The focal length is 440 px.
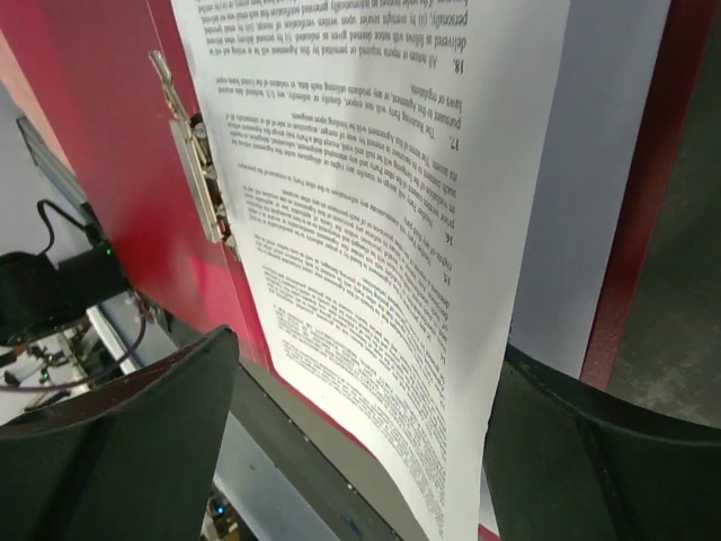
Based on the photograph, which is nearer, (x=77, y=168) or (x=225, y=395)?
(x=225, y=395)

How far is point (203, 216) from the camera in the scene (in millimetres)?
251

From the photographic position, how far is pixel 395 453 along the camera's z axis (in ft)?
0.810

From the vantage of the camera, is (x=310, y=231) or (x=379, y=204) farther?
(x=310, y=231)

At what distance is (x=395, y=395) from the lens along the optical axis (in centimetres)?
22.2

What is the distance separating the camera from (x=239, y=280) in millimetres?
313

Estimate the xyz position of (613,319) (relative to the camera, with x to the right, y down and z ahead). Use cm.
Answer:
(7.5, 1.3, 13.0)

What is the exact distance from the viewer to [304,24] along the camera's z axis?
0.159m

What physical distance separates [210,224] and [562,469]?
221 millimetres

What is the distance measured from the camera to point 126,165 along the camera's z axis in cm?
34.6

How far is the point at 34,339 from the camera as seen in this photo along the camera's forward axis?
457 millimetres

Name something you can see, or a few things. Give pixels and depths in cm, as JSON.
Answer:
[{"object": "top sheet", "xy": [383, 203], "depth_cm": 17.2}]

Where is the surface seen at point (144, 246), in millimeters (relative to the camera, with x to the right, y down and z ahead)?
(-204, -27, 416)

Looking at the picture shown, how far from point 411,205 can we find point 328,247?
6.8 centimetres

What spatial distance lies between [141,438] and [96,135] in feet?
1.159

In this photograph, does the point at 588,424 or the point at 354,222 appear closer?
the point at 588,424

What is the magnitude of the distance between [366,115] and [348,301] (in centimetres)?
9.5

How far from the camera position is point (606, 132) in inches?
4.23
